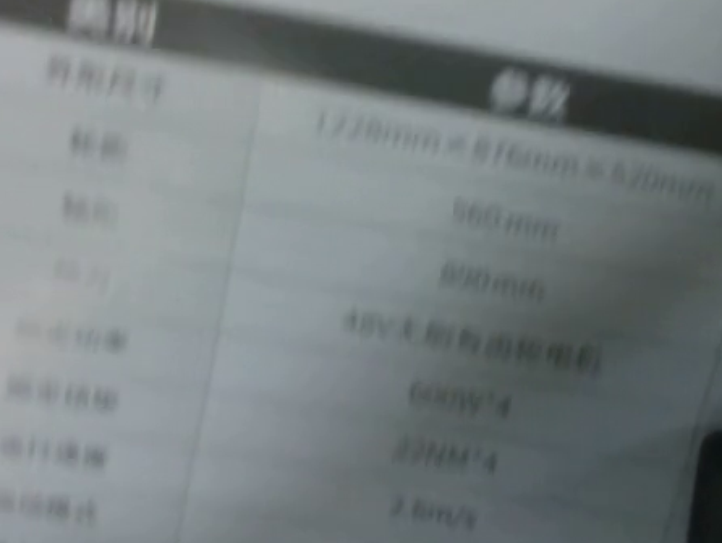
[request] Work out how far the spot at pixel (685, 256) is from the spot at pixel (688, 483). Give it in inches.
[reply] 1.1 inches
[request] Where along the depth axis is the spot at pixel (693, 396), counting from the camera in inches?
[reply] 4.5 inches
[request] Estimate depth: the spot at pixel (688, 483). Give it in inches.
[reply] 4.6 inches
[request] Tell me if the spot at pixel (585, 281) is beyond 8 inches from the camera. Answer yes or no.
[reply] No
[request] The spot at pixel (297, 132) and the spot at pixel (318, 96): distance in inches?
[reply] 0.2 inches
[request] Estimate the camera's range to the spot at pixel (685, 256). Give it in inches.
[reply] 4.4 inches
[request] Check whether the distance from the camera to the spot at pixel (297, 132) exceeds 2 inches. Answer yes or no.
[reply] Yes
